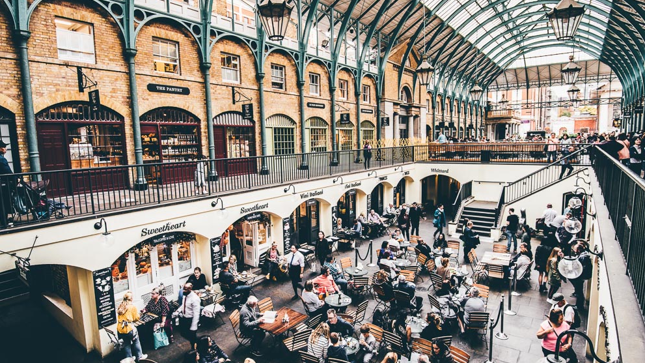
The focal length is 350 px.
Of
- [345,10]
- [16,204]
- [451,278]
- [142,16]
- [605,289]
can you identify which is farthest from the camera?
[345,10]

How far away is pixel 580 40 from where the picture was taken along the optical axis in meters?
36.3

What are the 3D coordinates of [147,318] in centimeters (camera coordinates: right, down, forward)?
(-454, 353, 919)

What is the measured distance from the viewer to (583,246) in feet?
27.1

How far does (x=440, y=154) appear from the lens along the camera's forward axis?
2461cm

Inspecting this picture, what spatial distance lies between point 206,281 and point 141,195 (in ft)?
11.0

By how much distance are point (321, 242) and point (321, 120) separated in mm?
9428

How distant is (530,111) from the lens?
6109cm

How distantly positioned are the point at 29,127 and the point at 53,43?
262 centimetres

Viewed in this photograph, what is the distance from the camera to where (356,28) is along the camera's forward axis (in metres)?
21.7

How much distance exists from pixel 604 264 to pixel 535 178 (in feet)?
54.4

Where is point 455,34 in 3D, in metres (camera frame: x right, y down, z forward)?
(10.76, -11.91, 28.43)

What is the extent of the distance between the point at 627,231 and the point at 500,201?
14.8m

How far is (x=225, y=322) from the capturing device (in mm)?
10371

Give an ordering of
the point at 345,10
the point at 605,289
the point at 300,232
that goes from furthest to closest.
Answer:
the point at 345,10 → the point at 300,232 → the point at 605,289

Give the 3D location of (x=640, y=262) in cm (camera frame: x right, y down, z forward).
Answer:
(315, 80, 358)

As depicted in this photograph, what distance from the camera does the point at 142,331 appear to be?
29.6 ft

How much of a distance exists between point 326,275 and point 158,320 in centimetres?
459

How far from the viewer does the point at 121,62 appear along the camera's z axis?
11618 mm

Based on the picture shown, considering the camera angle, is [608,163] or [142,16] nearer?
[608,163]

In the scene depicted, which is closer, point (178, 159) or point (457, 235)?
point (178, 159)

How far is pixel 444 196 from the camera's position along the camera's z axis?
27.7 metres

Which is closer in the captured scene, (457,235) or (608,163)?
(608,163)
